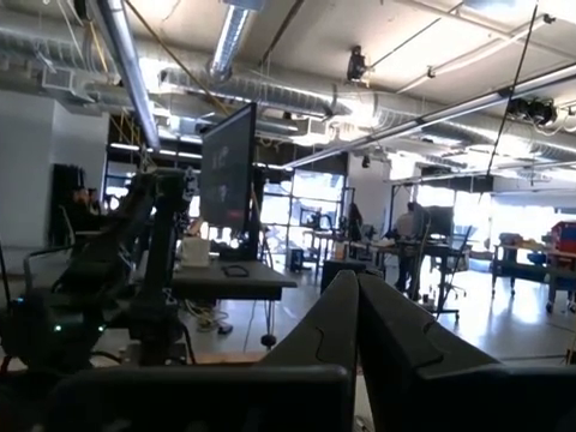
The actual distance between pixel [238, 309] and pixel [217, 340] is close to 90.0 centimeters.
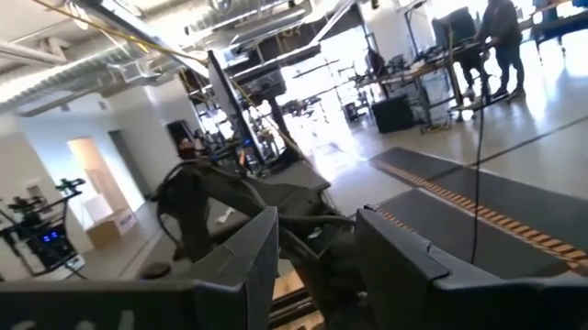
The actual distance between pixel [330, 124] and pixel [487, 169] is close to 305.0 centimeters.
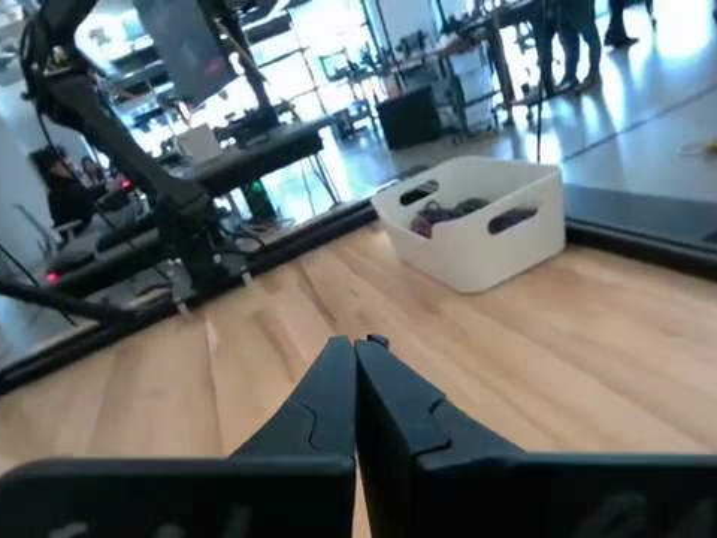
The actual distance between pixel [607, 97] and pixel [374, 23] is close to 225.3 centimeters.
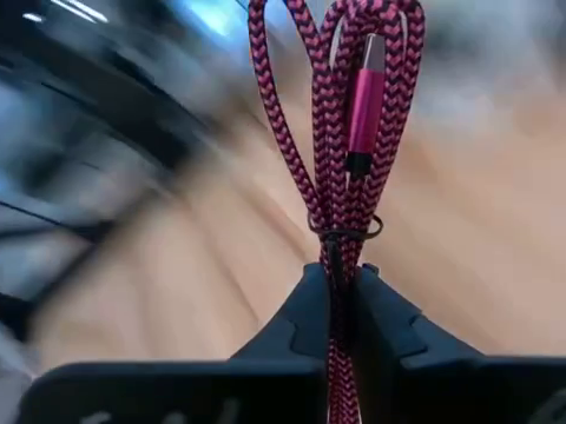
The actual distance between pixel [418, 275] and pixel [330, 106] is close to 26.7 centimeters.
